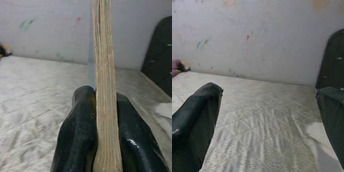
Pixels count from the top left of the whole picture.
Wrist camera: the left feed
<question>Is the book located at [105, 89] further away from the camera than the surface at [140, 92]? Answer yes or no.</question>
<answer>No.</answer>
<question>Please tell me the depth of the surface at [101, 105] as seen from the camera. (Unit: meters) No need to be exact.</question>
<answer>0.07 meters.</answer>
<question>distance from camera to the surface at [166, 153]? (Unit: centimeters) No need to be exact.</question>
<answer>63 centimeters.</answer>
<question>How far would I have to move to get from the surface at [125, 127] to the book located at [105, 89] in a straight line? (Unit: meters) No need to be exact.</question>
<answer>0.02 meters.</answer>
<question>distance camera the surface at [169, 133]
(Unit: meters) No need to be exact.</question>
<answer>0.70 meters.</answer>
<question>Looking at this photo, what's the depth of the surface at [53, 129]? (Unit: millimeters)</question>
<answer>648 millimeters.</answer>
